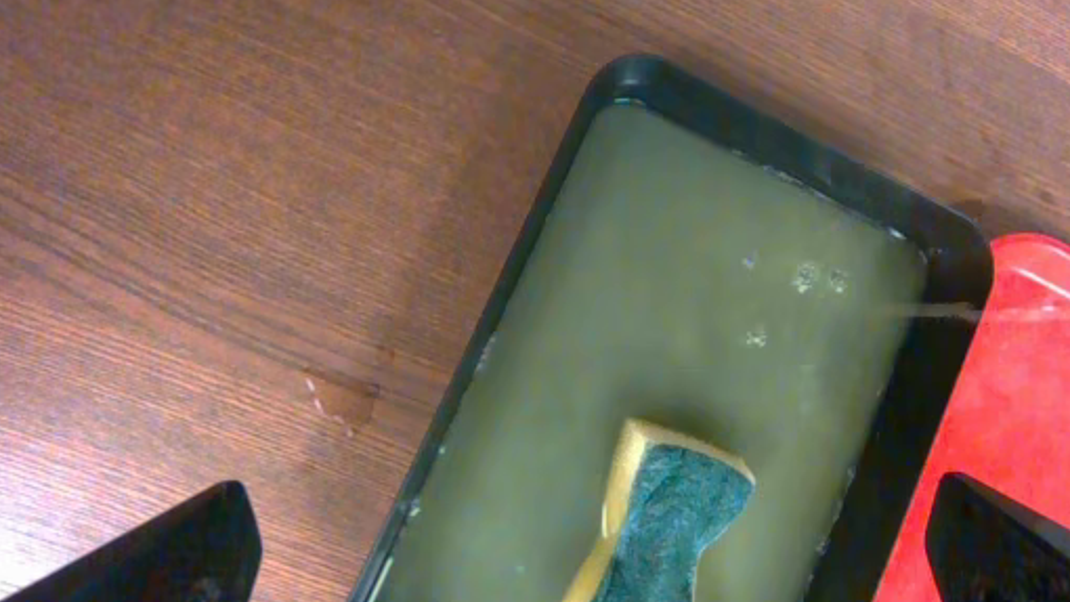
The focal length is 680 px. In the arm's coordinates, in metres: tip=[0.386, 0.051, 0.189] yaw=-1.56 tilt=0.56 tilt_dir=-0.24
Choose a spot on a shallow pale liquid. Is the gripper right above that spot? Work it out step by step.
Shallow pale liquid: pixel (701, 317)
Going straight down, the gripper lands at: (524, 390)
Offset right in the image ≈ 0.078 m
Offset up in the image ≈ 0.032 m
Image right, in the arm's axes = (cos(yaw), sin(yaw)) = (cos(-1.56), sin(-1.56)) = (0.011, -1.000)
Image up, in the arm's axes = (-sin(yaw), cos(yaw)) = (1.000, 0.011)
Move = offset right × image right + offset up × image up = 0.078 × (0.011, -1.000) + 0.032 × (1.000, 0.011) = (0.033, -0.078) m
Target = tip + move = (0.386, 0.051) + (0.033, -0.078) = (0.419, -0.027) m
Length of the move = √(0.033² + (-0.078)²) = 0.085 m
Lined up (within 0.02 m)? 0.085 ≥ 0.02, so no
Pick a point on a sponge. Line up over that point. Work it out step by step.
Sponge: pixel (682, 485)
Going straight down, the gripper lands at: (524, 390)
Offset right in the image ≈ 0.062 m
Offset up in the image ≈ -0.036 m
Image right, in the arm's axes = (cos(yaw), sin(yaw)) = (cos(-1.56), sin(-1.56)) = (0.011, -1.000)
Image up, in the arm's axes = (-sin(yaw), cos(yaw)) = (1.000, 0.011)
Move = offset right × image right + offset up × image up = 0.062 × (0.011, -1.000) + (-0.036) × (1.000, 0.011) = (-0.035, -0.062) m
Target = tip + move = (0.386, 0.051) + (-0.035, -0.062) = (0.351, -0.011) m
Length of the move = √((-0.035)² + (-0.062)²) = 0.071 m
Lined up to begin with (within 0.02 m)? 0.071 ≥ 0.02, so no
